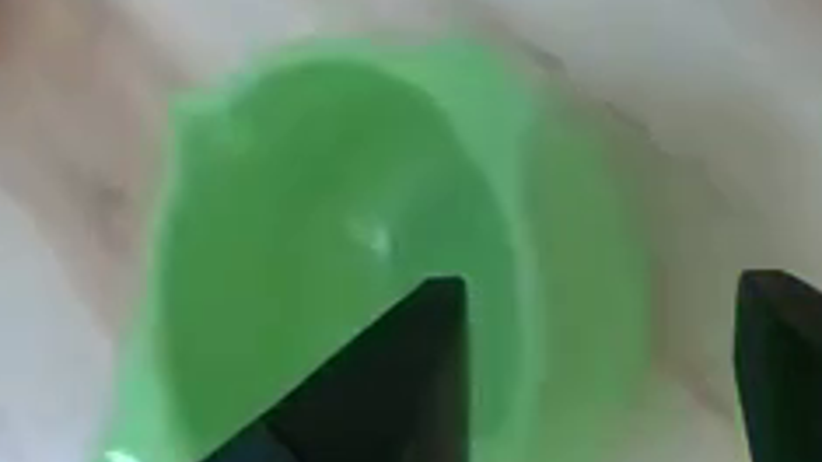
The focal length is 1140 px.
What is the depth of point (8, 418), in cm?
26.7
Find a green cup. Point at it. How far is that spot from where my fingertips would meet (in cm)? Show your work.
Where the fingertips would meet: at (598, 326), depth ≈ 11.0 cm
Green cup: at (386, 166), depth ≈ 18.6 cm
Forward = object depth − fingertip depth = 18.6 − 11.0 = 7.6 cm
Right of the fingertips ≈ -2.8 cm
Down from the fingertips ≈ -1.3 cm
Straight-line distance = √(forward² + right² + down²) = √(7.6² + (-2.8)² + (-1.3)²) = 8.2 cm
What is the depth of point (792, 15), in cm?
15.2
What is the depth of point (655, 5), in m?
0.165
